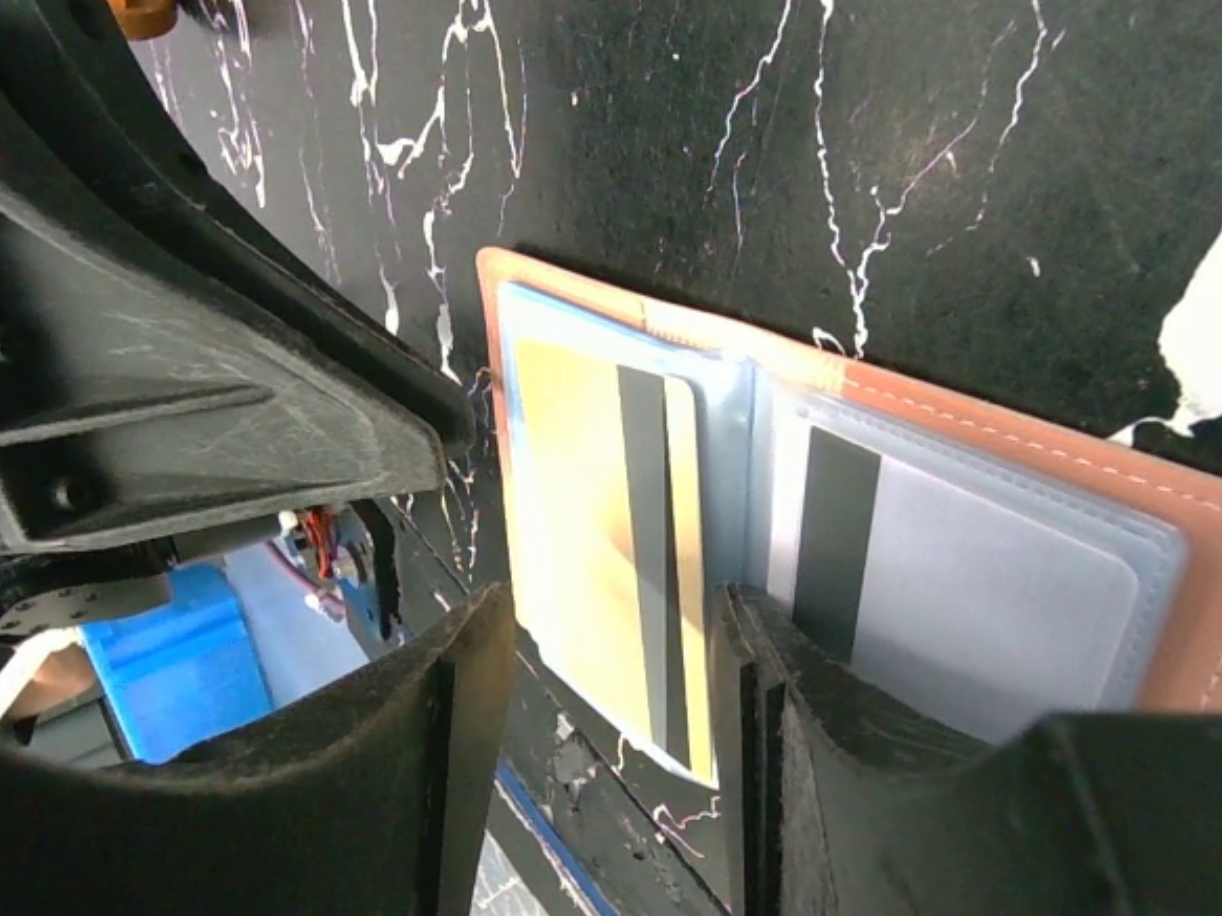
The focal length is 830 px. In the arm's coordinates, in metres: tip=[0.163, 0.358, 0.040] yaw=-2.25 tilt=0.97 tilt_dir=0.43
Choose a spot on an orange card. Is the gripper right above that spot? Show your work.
Orange card: at (581, 518)
Going straight down, the gripper lands at: (671, 570)
Error right in the image ≈ -0.032 m
Error up in the image ≈ -0.004 m
Image right, in the arm's axes = (cos(yaw), sin(yaw)) = (cos(-2.25), sin(-2.25)) = (-0.628, -0.778)
Image up, in the arm's axes = (-sin(yaw), cos(yaw)) = (0.778, -0.628)
Move = error right * image right + error up * image up = -0.032 * (-0.628, -0.778) + (-0.004) * (0.778, -0.628) = (0.017, 0.027) m
Goal = tip + move = (0.163, 0.358) + (0.017, 0.027) = (0.180, 0.385) m
Distance to move = sqrt(0.017^2 + 0.027^2) = 0.032 m
Lined up (within 0.02 m)? 0.032 >= 0.02, so no
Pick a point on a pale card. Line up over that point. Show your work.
Pale card: at (990, 592)
Going straight down, the gripper lands at: (671, 570)
Error right in the image ≈ 0.059 m
Error up in the image ≈ 0.026 m, after correcting for the viewing angle (in raw pixels, the point is below the landing spot)
Image right, in the arm's axes = (cos(yaw), sin(yaw)) = (cos(-2.25), sin(-2.25)) = (-0.628, -0.778)
Image up, in the arm's axes = (-sin(yaw), cos(yaw)) = (0.778, -0.628)
Move = error right * image right + error up * image up = 0.059 * (-0.628, -0.778) + 0.026 * (0.778, -0.628) = (-0.017, -0.062) m
Goal = tip + move = (0.163, 0.358) + (-0.017, -0.062) = (0.146, 0.296) m
Distance to move = sqrt((-0.017)^2 + (-0.062)^2) = 0.064 m
Lined up before the move (within 0.02 m)? 0.064 >= 0.02, so no
